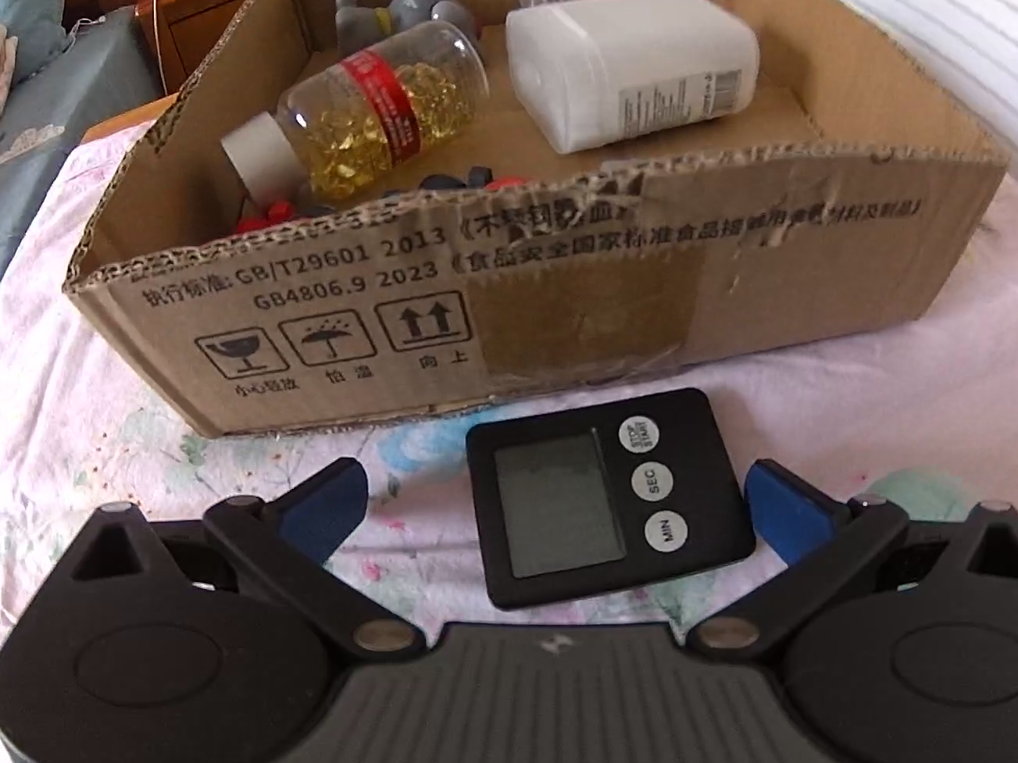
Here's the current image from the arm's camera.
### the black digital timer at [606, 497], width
6.8cm

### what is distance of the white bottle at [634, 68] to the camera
18.6cm

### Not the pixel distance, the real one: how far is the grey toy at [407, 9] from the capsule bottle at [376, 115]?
10.1cm

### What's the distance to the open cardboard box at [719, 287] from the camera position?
14.1cm

